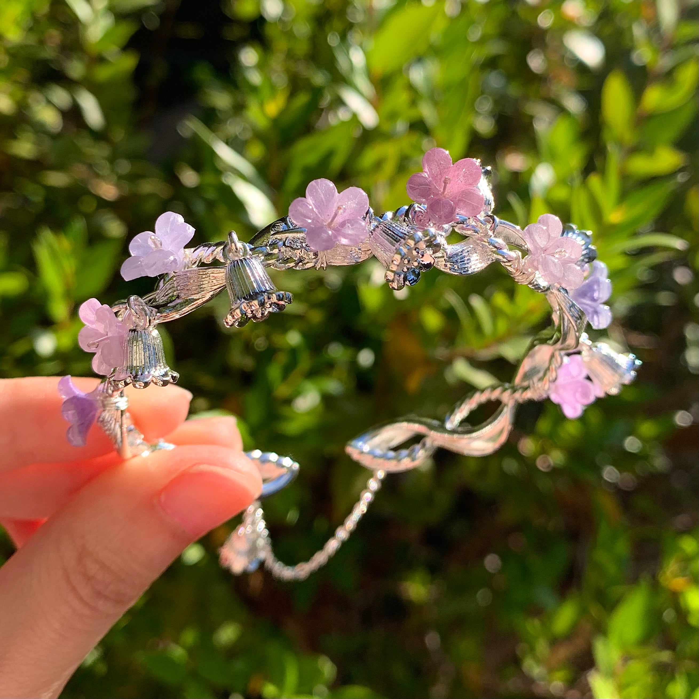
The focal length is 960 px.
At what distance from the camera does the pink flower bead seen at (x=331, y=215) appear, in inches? 4.6 inches
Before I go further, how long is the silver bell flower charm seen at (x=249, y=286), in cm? 1.1 centimeters
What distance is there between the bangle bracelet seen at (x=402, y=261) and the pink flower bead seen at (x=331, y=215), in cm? 1.0 centimeters
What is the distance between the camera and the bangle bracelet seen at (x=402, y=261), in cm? 11.5 centimeters
